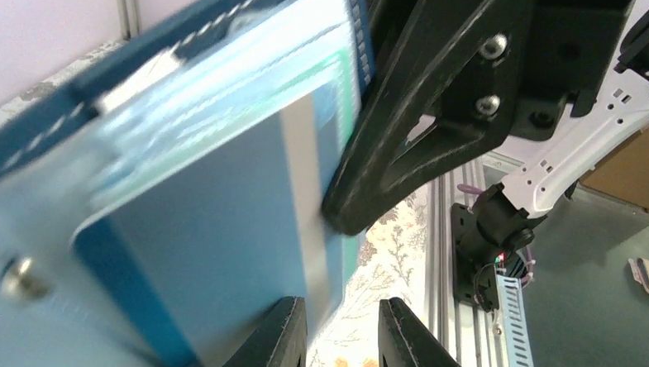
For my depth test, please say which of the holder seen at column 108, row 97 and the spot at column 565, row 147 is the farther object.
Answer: The spot at column 565, row 147
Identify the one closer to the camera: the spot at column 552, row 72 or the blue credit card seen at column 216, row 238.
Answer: The blue credit card seen at column 216, row 238
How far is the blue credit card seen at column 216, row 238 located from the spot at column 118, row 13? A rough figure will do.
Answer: 86 centimetres
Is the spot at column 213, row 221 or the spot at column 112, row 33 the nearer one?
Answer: The spot at column 213, row 221
